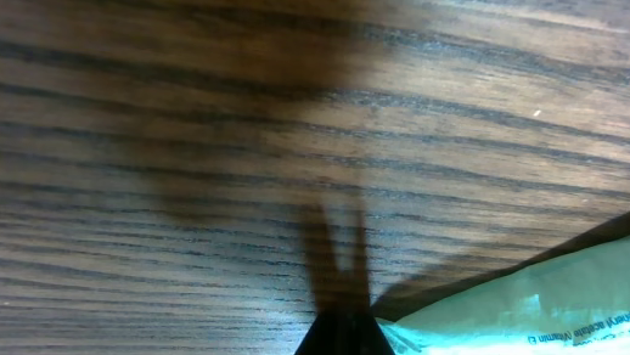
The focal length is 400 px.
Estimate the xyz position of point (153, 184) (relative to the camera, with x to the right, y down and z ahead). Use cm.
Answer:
(-2.8, 0.1, 7.0)

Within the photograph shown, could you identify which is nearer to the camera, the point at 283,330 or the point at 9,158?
the point at 9,158

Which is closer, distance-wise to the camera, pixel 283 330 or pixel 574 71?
pixel 574 71

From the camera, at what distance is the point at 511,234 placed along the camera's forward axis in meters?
0.080

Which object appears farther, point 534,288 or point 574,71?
point 534,288

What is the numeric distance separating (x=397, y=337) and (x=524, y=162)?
0.050m

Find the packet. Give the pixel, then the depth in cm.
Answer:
(564,323), 8.2 cm

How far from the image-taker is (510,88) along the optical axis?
2.43 inches

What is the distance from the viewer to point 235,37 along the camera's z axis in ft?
0.186

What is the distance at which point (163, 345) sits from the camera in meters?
0.097

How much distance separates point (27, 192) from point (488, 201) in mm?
83

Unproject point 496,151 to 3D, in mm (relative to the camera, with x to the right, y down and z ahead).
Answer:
(33, -5, 68)

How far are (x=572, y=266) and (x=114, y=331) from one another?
10.5 cm

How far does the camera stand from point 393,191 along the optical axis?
7.3cm

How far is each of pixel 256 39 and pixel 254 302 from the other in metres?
0.058

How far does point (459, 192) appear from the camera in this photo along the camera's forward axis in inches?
2.89

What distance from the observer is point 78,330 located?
0.093 m

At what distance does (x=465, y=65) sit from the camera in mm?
59
